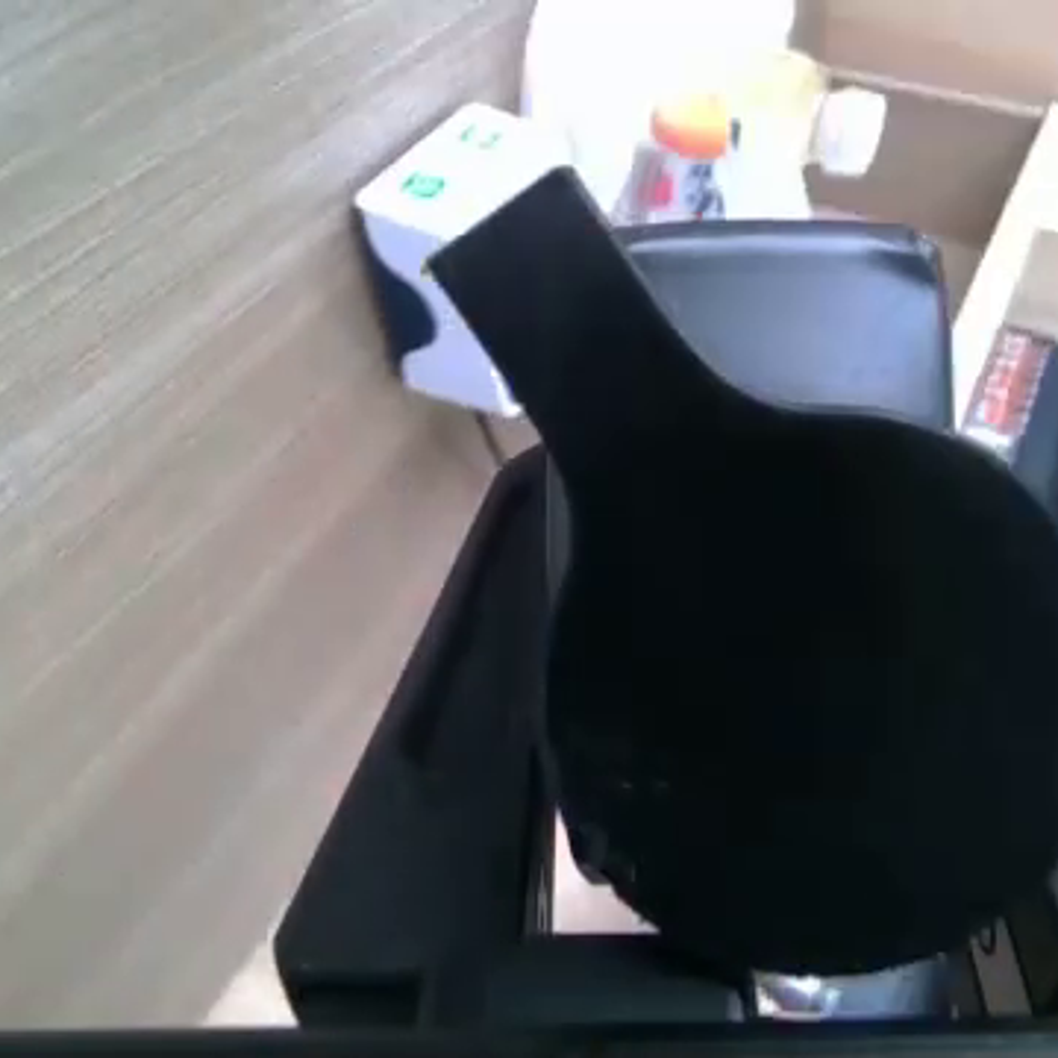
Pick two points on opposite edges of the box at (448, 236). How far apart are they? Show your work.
Physical span ≈ 13.7 cm
Edge pixels: (421, 392), (472, 102)
Span in the image = √((472 - 421)² + (392 - 102)²) = 294 px
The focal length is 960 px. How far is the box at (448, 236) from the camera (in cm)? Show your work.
Distance from the camera = focal length · physical span / span in the image = 960 · 13.7 / 294 = 44.7 cm
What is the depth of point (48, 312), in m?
0.30
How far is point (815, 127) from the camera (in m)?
0.47
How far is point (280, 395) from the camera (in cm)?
42.2
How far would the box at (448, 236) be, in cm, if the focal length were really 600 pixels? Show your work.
Distance from the camera = focal length · physical span / span in the image = 600 · 13.7 / 294 = 28.0 cm
